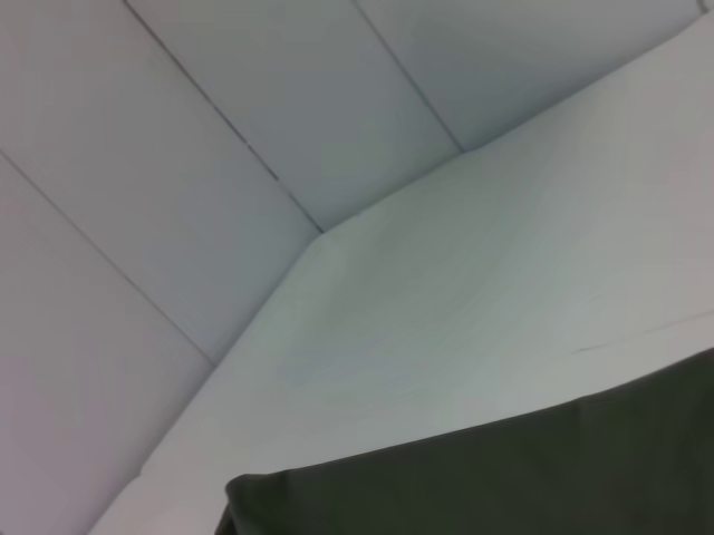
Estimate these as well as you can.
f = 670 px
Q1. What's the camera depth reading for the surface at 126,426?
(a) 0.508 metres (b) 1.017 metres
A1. b

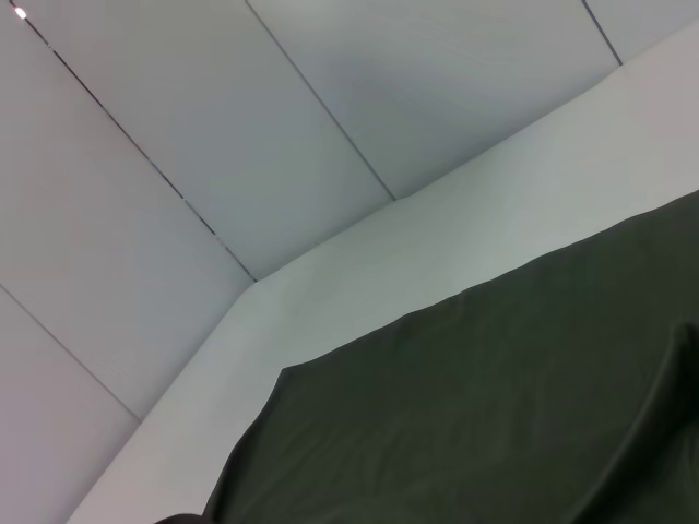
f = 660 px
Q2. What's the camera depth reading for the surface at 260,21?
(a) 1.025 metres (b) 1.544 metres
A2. a

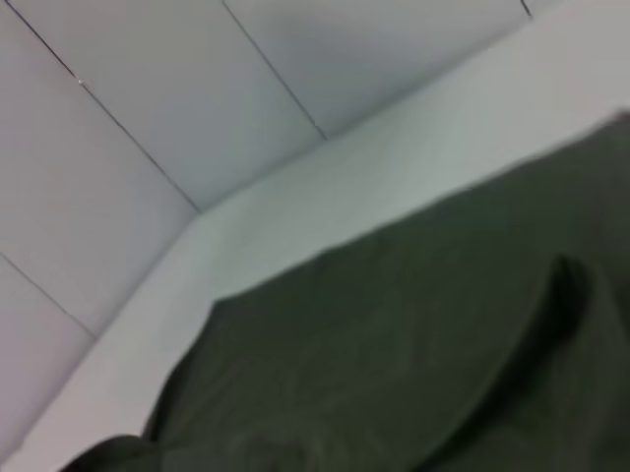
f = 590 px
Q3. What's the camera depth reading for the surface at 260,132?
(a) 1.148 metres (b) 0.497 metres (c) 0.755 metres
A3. a

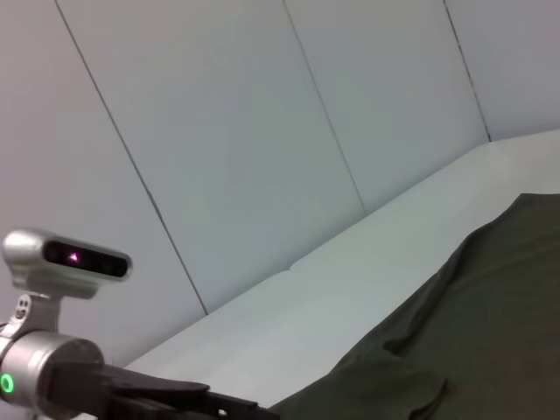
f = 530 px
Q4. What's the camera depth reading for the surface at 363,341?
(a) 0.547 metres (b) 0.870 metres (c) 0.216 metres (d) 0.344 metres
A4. a

